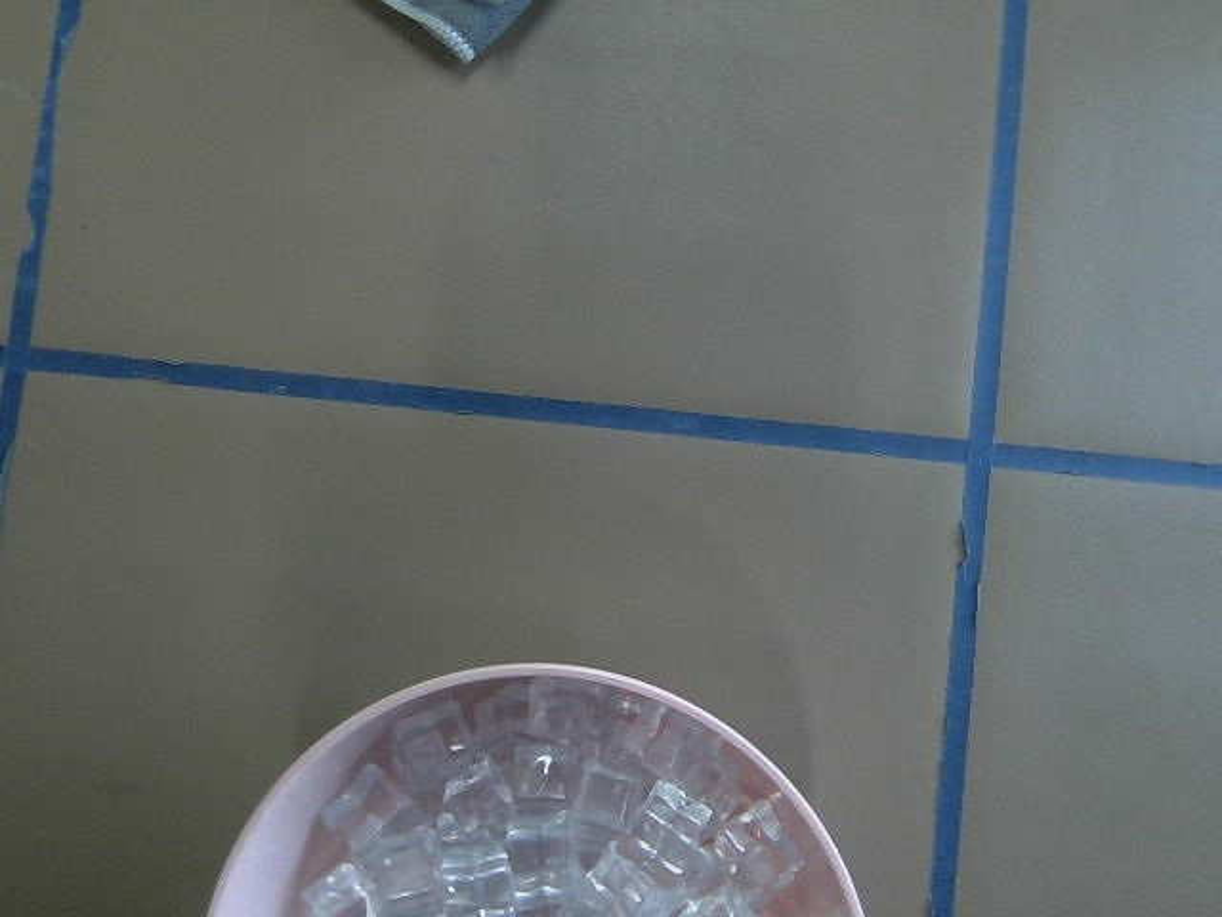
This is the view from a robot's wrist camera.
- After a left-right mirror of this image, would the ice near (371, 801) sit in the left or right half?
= right
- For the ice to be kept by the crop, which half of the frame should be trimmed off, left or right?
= right
